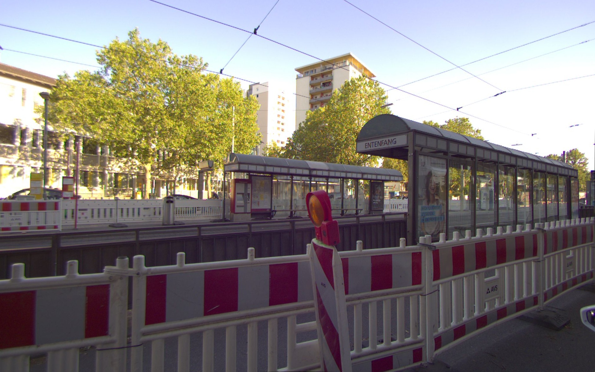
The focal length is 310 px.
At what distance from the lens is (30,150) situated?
30.9 metres

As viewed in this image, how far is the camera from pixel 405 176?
6429 millimetres

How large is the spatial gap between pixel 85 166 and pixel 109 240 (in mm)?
32649

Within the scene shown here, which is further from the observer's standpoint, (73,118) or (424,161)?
(73,118)

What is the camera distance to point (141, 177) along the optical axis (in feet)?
130

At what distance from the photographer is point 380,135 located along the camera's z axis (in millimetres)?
6969

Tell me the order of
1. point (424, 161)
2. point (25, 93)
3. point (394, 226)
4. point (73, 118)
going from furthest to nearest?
point (25, 93) → point (73, 118) → point (424, 161) → point (394, 226)

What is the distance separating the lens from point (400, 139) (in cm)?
656

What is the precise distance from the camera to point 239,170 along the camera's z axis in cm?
1504

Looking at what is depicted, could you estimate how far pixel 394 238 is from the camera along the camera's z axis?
20.1ft

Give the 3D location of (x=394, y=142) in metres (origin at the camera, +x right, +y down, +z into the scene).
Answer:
(2.07, -0.97, 6.68)

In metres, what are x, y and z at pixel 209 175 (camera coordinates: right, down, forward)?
(-15.45, -2.04, 52.03)

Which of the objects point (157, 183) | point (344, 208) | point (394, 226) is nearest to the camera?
point (394, 226)

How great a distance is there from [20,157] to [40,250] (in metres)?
31.4

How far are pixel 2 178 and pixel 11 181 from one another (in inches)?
31.1

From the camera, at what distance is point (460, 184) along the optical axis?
7609 millimetres

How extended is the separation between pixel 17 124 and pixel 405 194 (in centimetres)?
3858

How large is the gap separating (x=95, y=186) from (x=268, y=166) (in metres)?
31.9

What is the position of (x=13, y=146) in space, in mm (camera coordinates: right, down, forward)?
(-27860, -3886, 29727)

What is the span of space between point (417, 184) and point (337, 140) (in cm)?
3713

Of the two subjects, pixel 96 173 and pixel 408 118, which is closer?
pixel 408 118

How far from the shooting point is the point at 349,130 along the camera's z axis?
140 ft

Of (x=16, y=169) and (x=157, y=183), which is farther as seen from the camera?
(x=157, y=183)
